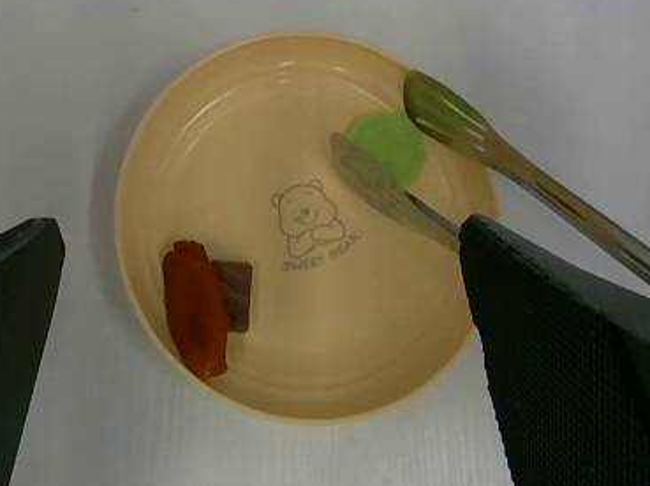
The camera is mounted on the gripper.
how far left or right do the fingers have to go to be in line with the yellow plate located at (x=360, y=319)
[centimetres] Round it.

6 cm to the right, roughly.

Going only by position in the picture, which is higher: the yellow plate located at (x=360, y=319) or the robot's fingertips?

The robot's fingertips are higher in the picture.

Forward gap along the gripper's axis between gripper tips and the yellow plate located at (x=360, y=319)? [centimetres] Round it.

Around 8 cm forward.

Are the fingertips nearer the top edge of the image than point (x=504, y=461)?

Yes.

